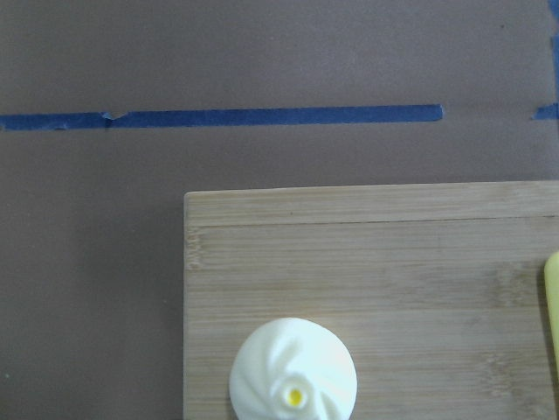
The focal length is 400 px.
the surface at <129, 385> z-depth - 23 centimeters.
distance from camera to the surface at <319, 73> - 24 centimeters.
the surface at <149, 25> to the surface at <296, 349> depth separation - 7 centimeters.
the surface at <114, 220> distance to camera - 24 centimeters.
